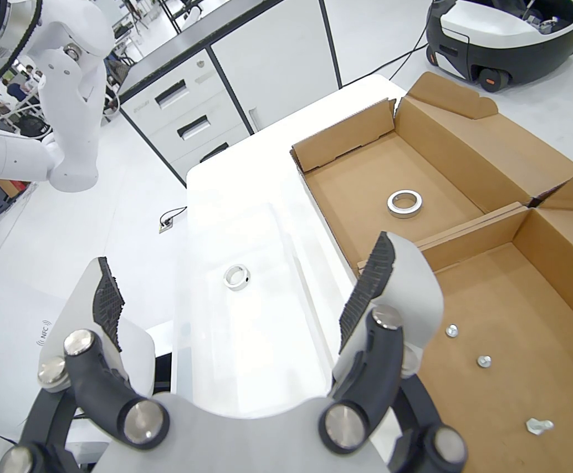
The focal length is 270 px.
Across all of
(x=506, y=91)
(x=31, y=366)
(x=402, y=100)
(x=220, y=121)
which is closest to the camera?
(x=31, y=366)

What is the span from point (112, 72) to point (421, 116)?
475.4 centimetres

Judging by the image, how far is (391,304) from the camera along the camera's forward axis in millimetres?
83

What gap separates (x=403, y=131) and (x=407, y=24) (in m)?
2.445

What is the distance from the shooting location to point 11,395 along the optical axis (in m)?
0.274

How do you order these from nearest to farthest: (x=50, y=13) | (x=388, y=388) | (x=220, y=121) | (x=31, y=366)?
(x=388, y=388) → (x=50, y=13) → (x=31, y=366) → (x=220, y=121)

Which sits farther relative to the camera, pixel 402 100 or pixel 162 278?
pixel 162 278

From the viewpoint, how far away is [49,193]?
310.5 cm

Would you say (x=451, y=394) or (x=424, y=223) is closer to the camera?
(x=451, y=394)

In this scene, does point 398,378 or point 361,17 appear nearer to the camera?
point 398,378

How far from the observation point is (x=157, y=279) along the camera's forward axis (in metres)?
1.563

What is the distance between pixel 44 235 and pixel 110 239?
4.131 ft

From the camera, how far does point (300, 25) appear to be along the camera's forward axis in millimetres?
836

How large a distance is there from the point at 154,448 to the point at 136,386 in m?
0.499

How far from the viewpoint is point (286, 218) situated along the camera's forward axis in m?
0.542

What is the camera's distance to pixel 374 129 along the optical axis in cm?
56.8

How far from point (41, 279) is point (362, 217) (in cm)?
278.3

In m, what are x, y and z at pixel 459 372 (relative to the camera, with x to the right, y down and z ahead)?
(0.195, 0.155, 0.314)

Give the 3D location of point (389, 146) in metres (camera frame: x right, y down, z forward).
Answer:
(0.200, -0.181, 0.560)

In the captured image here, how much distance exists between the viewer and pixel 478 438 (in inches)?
10.81

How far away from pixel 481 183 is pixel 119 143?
12.707 feet

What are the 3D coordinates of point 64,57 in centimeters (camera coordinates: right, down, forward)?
(-29.0, -23.6, 29.9)

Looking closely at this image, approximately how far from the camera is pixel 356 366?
0.071 m
